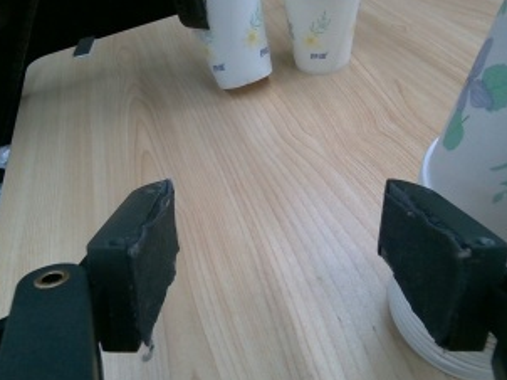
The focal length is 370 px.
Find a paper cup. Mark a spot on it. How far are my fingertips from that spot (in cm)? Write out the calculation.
Where the fingertips would meet: pixel (277, 214), depth ≈ 11.2 cm
Paper cup: pixel (234, 39), depth ≈ 29.9 cm
Ahead = object depth - fingertip depth = 29.9 - 11.2 = 18.7 cm
Right of the fingertips ≈ -2.1 cm
Down from the fingertips ≈ -13.0 cm
Total distance = sqrt(ahead^2 + right^2 + down^2) = sqrt(18.7^2 + (-2.1)^2 + (-13.0)^2) = 22.9 cm
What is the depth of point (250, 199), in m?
0.255
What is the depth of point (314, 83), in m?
0.335
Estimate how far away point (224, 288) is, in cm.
21.3
